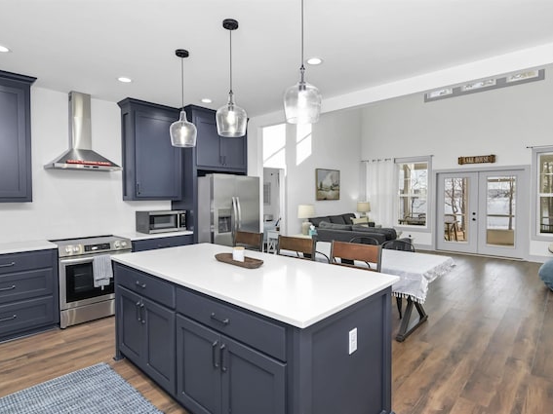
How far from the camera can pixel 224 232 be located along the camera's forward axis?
4.62 metres

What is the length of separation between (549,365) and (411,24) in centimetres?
289

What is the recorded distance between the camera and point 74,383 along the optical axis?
8.09ft

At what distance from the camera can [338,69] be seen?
3257mm

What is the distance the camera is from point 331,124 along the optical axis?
28.4 feet

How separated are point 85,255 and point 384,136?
26.3ft

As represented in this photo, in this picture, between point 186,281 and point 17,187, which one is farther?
point 17,187

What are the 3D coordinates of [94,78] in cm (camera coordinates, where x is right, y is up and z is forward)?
(-194, 137, 353)

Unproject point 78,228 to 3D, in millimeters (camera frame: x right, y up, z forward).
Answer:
(-2465, -267, 4140)

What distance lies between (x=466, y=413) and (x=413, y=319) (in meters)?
1.53

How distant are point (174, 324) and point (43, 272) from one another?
2132 mm

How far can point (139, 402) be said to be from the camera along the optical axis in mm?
2220

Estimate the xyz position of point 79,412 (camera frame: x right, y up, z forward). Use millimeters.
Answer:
(-1267, -1324, 2139)

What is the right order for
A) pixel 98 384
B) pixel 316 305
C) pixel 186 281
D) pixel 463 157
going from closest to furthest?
pixel 316 305 → pixel 186 281 → pixel 98 384 → pixel 463 157

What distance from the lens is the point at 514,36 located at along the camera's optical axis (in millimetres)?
2564

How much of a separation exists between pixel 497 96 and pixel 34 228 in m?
8.92

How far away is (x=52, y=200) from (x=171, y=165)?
1472mm

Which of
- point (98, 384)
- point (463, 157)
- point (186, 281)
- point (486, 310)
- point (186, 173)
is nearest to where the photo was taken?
point (186, 281)

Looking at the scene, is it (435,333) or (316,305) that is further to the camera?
(435,333)

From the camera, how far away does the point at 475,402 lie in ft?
7.20

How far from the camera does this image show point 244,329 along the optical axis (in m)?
1.60

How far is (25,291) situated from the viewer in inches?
129

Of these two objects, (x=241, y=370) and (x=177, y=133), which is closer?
(x=241, y=370)
